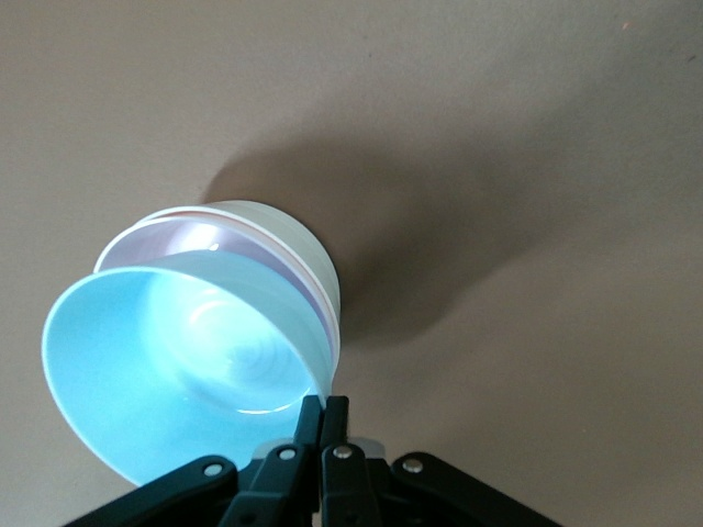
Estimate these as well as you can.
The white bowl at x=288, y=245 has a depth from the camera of 16.9 cm.
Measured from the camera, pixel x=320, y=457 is 12.0 cm away.
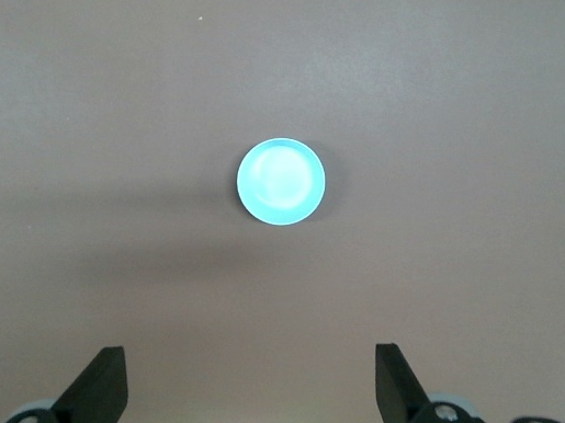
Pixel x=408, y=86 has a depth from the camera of 58.5 cm.
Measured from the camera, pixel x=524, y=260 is 63.9 cm away.
